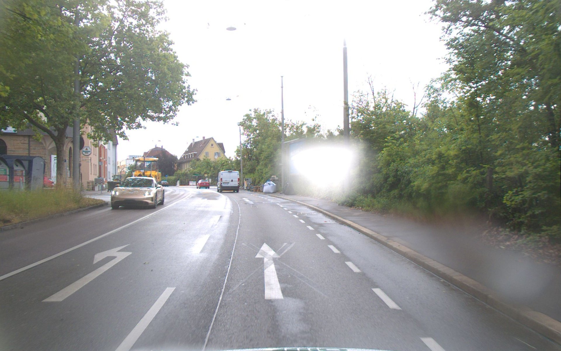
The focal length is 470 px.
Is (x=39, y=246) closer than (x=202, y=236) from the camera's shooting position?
Yes

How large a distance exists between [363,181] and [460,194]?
1001 cm

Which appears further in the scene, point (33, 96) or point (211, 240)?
point (33, 96)

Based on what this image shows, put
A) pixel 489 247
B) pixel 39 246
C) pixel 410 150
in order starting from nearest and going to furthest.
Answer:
pixel 489 247 → pixel 39 246 → pixel 410 150

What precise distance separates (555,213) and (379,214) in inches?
326

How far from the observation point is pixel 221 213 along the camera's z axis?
18705 millimetres

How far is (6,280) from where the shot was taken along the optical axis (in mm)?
7103

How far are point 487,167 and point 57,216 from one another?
1393 cm

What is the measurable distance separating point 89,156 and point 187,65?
42.1 meters

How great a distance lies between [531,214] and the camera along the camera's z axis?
360 inches

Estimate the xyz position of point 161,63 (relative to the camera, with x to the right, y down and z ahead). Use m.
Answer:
(-6.76, -5.65, 25.75)

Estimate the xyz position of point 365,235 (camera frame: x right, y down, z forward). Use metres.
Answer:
(2.07, 1.53, 12.14)

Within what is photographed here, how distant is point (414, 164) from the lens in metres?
15.5

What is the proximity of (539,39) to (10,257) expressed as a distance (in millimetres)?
10187

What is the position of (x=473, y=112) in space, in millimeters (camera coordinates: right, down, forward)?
(5532, -1676, 13836)

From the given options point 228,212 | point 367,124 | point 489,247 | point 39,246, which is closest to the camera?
point 489,247

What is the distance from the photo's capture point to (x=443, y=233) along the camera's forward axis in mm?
11071

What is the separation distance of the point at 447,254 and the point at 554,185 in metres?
2.13

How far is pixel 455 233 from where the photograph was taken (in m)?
10.9

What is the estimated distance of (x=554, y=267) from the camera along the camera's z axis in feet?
22.9

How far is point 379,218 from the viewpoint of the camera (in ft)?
49.2

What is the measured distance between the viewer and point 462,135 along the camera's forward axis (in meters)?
11.6

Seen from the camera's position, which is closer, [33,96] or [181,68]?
[33,96]
